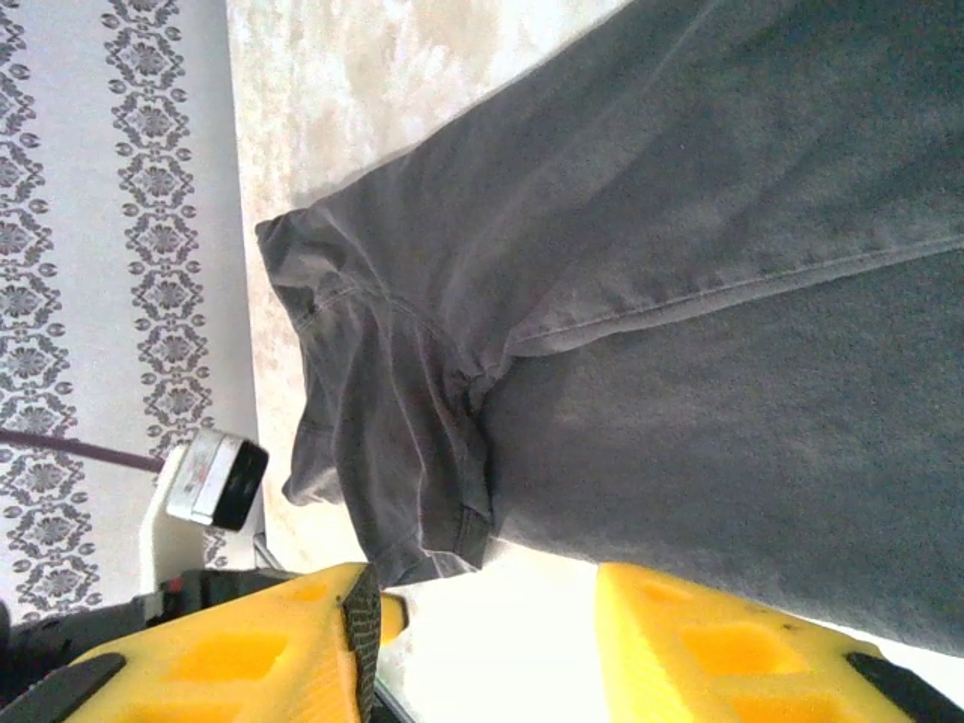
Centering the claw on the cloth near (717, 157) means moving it 80 mm to the right and 50 mm up.
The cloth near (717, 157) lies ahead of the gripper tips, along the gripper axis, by 141 mm.
